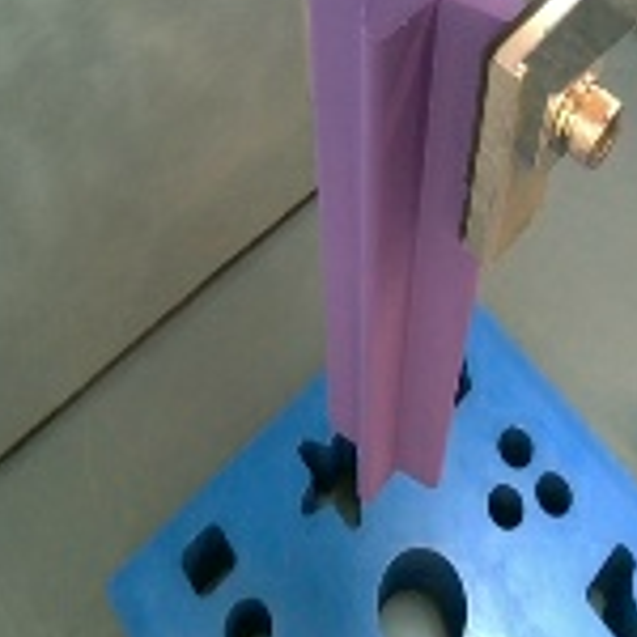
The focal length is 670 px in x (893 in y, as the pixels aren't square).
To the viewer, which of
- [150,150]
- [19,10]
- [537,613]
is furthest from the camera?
[150,150]

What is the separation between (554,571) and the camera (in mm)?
327

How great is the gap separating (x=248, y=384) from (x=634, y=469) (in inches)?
9.69

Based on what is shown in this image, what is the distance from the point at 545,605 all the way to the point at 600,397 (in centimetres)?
13.9

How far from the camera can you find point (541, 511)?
13.39 inches

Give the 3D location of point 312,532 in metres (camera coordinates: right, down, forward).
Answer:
(-0.002, 0.081, 0.343)

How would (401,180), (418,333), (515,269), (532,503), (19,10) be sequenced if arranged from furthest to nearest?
1. (515,269)
2. (19,10)
3. (532,503)
4. (418,333)
5. (401,180)

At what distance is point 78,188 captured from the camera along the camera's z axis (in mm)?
418

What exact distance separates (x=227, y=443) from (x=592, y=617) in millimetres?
221

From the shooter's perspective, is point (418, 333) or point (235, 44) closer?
point (418, 333)

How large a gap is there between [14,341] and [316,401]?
0.184 metres

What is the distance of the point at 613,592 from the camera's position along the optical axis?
34.6 cm

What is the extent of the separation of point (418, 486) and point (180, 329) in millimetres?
191

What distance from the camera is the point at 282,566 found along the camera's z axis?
336mm

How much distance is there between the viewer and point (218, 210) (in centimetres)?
46.3

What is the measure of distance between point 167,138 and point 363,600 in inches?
9.97

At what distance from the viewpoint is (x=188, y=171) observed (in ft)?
1.477

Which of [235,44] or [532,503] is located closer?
[532,503]

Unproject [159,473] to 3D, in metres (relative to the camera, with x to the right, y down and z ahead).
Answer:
(-0.095, 0.070, 0.414)

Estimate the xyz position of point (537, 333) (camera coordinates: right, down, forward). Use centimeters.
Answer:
(14.9, 0.7, 44.2)

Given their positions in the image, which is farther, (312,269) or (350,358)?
(312,269)

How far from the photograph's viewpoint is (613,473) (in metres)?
0.346

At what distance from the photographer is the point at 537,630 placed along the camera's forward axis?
1.037 ft
